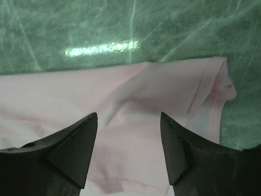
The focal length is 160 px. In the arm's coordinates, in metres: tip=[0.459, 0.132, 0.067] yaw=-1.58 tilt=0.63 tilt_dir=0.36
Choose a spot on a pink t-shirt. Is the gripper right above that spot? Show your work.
Pink t-shirt: pixel (134, 90)
Going straight down, the gripper lands at: (140, 100)
Error right in the image: about -0.007 m
Error up in the image: about 0.014 m
Image right, in the arm's axes = (cos(yaw), sin(yaw)) = (cos(-1.58), sin(-1.58)) = (-0.009, -1.000)
Image up, in the arm's axes = (-sin(yaw), cos(yaw)) = (1.000, -0.009)
Move = error right * image right + error up * image up = -0.007 * (-0.009, -1.000) + 0.014 * (1.000, -0.009) = (0.014, 0.007) m
Goal = tip + move = (0.459, 0.132) + (0.014, 0.007) = (0.473, 0.139) m
Distance to move = sqrt(0.014^2 + 0.007^2) = 0.016 m
Lined up (within 0.02 m)? 0.016 < 0.02, so yes
